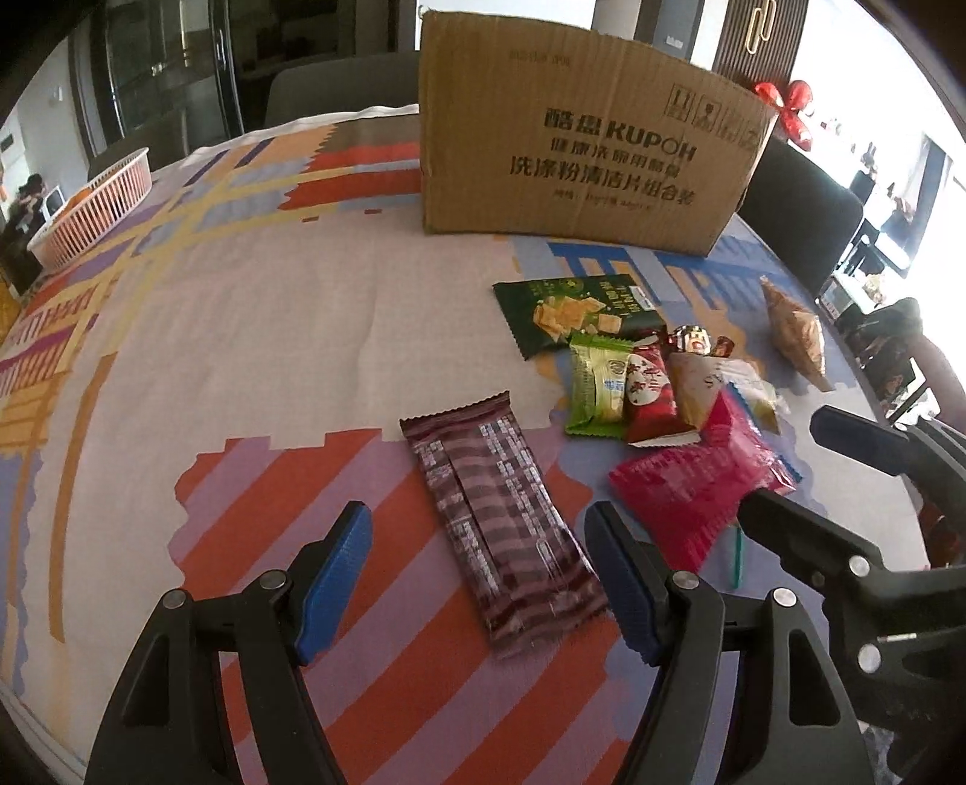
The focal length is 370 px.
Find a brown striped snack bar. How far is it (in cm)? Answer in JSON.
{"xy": [531, 579], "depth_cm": 11.6}
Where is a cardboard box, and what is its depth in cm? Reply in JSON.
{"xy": [555, 129], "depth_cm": 16.1}
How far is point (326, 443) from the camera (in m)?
0.14
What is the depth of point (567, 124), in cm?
15.7
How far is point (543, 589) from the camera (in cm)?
11.5
